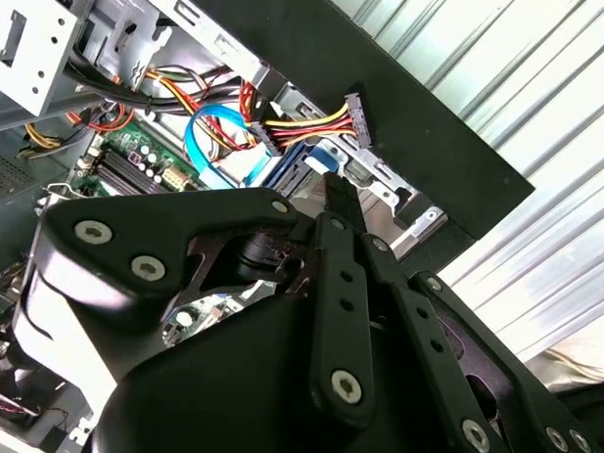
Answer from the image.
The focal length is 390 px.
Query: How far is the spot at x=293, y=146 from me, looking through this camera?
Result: It's about 20.9 centimeters away.
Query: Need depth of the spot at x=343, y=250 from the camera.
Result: The depth is 11.1 centimeters.
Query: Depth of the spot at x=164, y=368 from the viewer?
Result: I'd say 6.2 centimeters.
